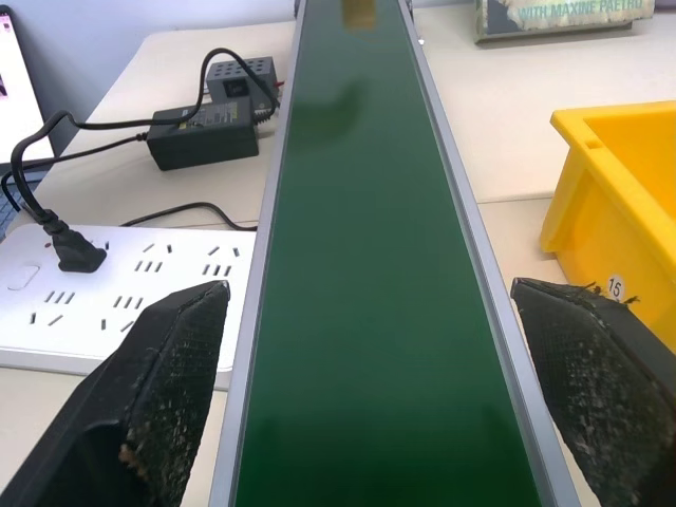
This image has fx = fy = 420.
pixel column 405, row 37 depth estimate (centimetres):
31.0
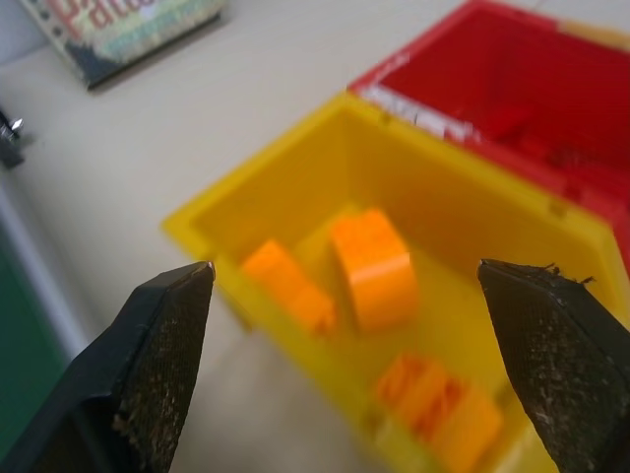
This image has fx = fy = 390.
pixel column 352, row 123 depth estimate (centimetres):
19.5
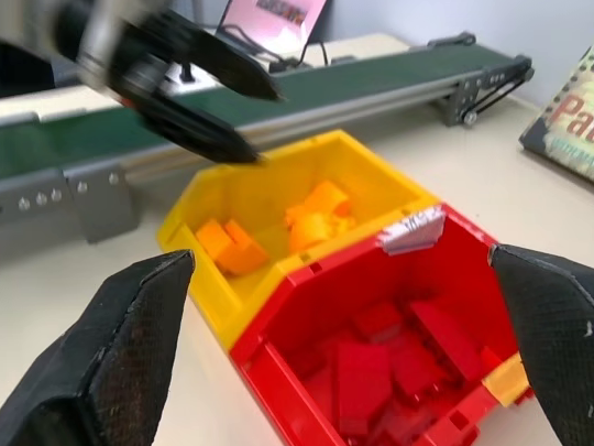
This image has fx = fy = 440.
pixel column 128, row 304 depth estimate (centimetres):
7.0
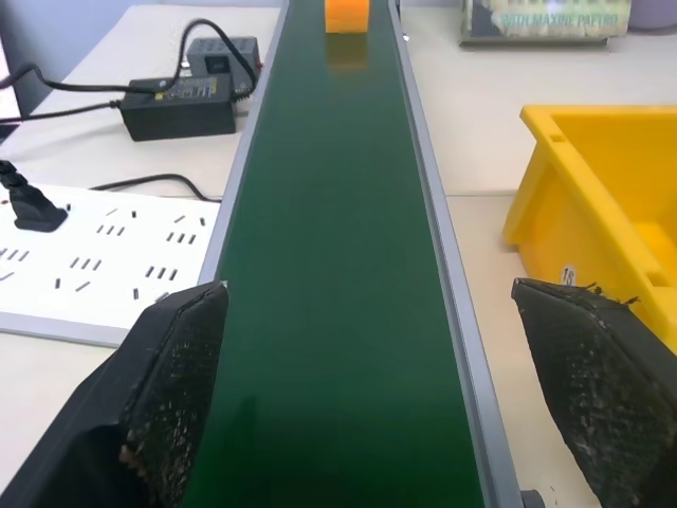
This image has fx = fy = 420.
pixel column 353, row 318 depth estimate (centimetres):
13.6
